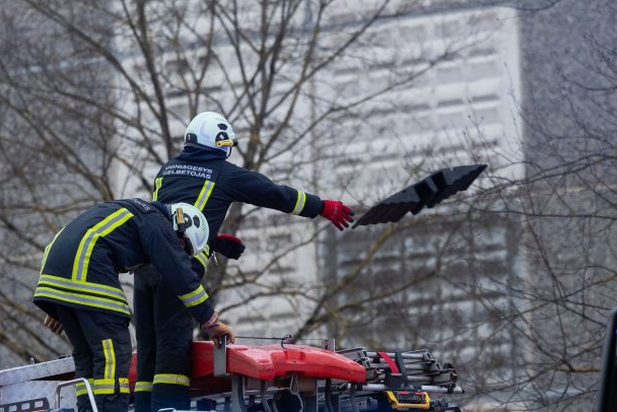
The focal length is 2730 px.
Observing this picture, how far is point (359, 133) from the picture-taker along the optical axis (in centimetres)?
3080

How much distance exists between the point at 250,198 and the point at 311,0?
49.2ft

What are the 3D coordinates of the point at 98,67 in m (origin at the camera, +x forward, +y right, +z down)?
(31.18, -2.39, -1.58)

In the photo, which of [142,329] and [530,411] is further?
[530,411]

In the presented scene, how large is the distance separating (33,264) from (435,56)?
16.8 feet

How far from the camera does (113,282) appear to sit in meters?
14.7

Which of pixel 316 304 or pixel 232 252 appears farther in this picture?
pixel 316 304

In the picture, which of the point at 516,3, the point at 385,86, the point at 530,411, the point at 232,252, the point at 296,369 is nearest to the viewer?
the point at 296,369

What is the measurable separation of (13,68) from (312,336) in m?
4.71

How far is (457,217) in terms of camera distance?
91.6 feet

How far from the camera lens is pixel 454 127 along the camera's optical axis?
101 ft

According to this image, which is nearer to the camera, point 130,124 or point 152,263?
point 152,263

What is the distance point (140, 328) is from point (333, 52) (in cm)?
1576

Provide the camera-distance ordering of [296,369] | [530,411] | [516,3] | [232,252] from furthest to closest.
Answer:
1. [516,3]
2. [530,411]
3. [232,252]
4. [296,369]

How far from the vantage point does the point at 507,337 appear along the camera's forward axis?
2732 cm

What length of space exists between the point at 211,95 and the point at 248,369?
17.6 meters

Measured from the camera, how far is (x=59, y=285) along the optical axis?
47.7ft

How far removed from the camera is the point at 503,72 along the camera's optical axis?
30862 mm

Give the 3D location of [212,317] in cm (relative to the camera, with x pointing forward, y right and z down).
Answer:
(1439, -50, 59)

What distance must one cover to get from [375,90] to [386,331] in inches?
153

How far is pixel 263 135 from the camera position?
31.1 m

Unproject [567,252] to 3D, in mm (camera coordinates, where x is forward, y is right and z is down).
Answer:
(25593, 2421, 431)

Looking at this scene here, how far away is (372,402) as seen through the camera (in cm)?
1528
